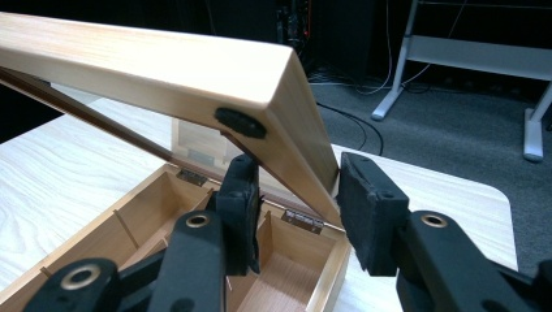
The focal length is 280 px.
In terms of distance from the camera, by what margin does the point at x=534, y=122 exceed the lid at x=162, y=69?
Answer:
Approx. 150.7 cm
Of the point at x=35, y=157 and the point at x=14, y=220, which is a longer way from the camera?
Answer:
The point at x=35, y=157
